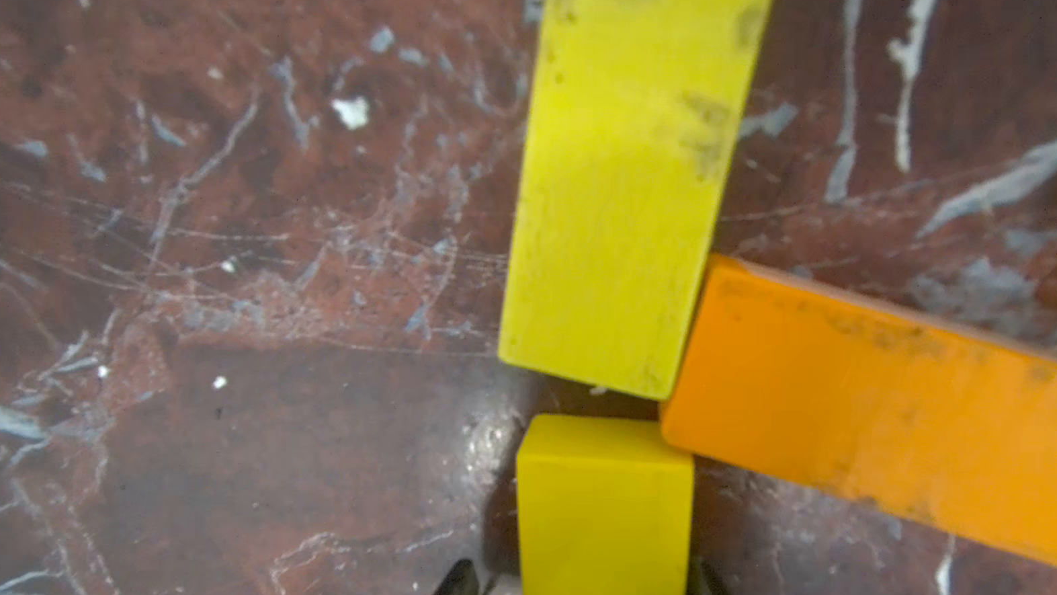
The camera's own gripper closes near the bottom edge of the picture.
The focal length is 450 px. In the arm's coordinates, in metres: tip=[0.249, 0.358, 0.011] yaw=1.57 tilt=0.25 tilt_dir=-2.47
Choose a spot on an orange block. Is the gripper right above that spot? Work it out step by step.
Orange block: pixel (959, 431)
Spot straight below the gripper: (580, 579)
Offset right in the picture ≈ 0.058 m
Offset up in the picture ≈ 0.042 m
Picture right, in the arm's axes = (cos(yaw), sin(yaw)) = (cos(1.57), sin(1.57)) = (0.001, 1.000)
Picture up, in the arm's axes = (-sin(yaw), cos(yaw)) = (-1.000, 0.001)
Move = offset right * picture right + offset up * picture up = 0.058 * (0.001, 1.000) + 0.042 * (-1.000, 0.001) = (-0.042, 0.058) m
Goal = tip + move = (0.249, 0.358) + (-0.042, 0.058) = (0.207, 0.416) m
Distance to move = sqrt((-0.042)^2 + 0.058^2) = 0.072 m
Lined up (within 0.02 m)? 0.072 >= 0.02, so no
